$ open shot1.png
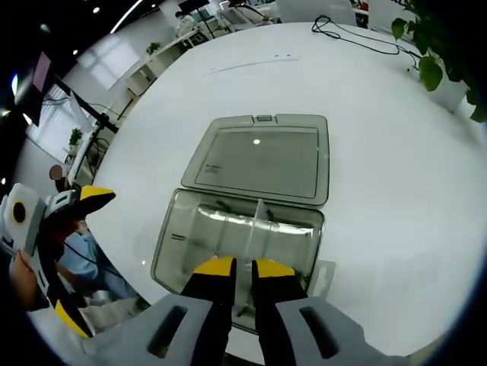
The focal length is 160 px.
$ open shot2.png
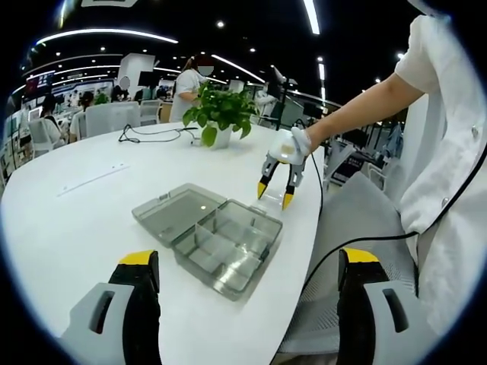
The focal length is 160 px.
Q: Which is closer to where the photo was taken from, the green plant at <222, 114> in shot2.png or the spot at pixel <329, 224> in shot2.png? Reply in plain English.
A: Of the spot at pixel <329, 224> in shot2.png and the green plant at <222, 114> in shot2.png, the one nearer the lens is the spot at pixel <329, 224> in shot2.png.
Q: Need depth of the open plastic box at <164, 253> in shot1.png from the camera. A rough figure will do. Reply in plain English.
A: In camera coordinates, the open plastic box at <164, 253> in shot1.png has a depth of 6 inches.
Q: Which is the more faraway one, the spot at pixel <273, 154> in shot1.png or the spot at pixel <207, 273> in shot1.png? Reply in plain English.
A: Ranking the spot at pixel <273, 154> in shot1.png and the spot at pixel <207, 273> in shot1.png by depth, the farther comes out as the spot at pixel <273, 154> in shot1.png.
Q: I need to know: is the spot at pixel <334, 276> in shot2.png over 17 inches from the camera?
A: No
